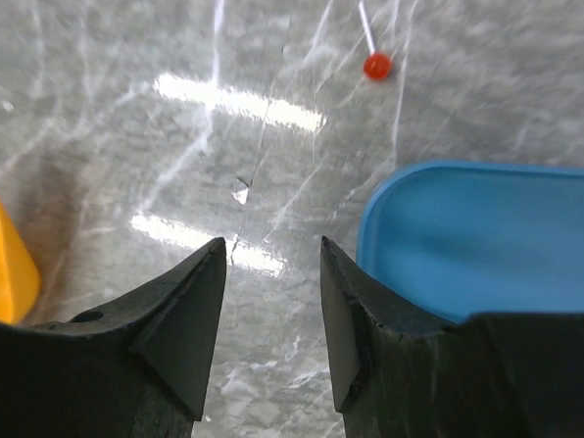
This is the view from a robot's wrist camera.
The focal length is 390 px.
1. How far into the scene is the blue tray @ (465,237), counting from the camera?
approximately 8.3 inches
2. How much more forward travel do the fingers need to be level with the yellow scoop?
approximately 1.2 inches
3. What lateral offset separates the yellow scoop from the gripper's fingertips?
left: 6.7 inches
4. Relative to the gripper, how far over to the left or right is the blue tray?
right: 4.1 inches
